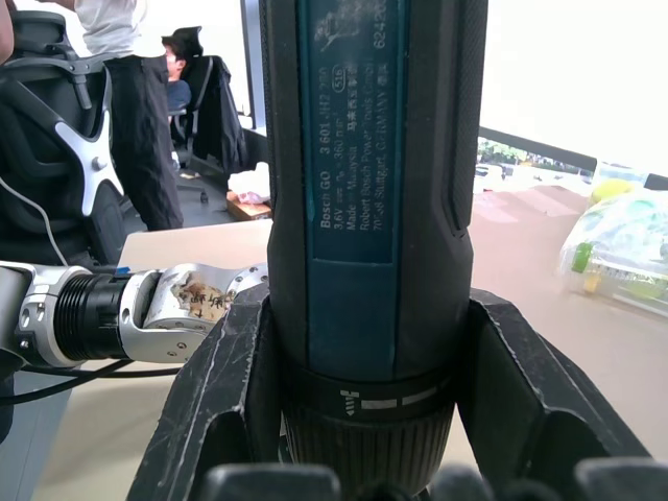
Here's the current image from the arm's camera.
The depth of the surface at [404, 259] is 0.062 meters.
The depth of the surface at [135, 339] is 0.243 meters.
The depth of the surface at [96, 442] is 0.285 meters.
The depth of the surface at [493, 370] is 0.067 meters.
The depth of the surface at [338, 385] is 0.070 meters.
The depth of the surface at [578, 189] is 0.777 meters.
